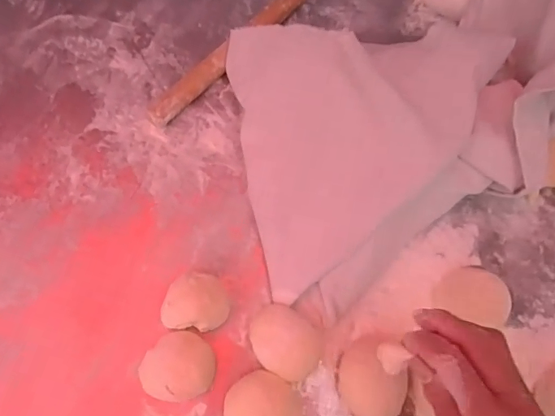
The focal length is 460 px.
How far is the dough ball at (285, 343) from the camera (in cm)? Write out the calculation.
Edges: (251, 319), (316, 367)
Physical size ≈ 7.4 cm
Size in pixels = √((316 − 251)² + (367 − 319)²) = 81 px
Distance from the camera = focal length × physical size / size in pixels = 460 × 7.4 / 81 = 42.0 cm
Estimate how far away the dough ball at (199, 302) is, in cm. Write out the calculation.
Edges: (161, 305), (230, 305)
Physical size ≈ 6.4 cm
Size in pixels = 230 − 161 = 69 px
Distance from the camera = focal length × physical size / size in pixels = 460 × 6.4 / 69 = 42.7 cm
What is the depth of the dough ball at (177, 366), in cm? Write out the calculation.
Edges: (138, 369), (216, 369)
Physical size ≈ 7.0 cm
Size in pixels = 216 − 138 = 78 px
Distance from the camera = focal length × physical size / size in pixels = 460 × 7.0 / 78 = 41.3 cm
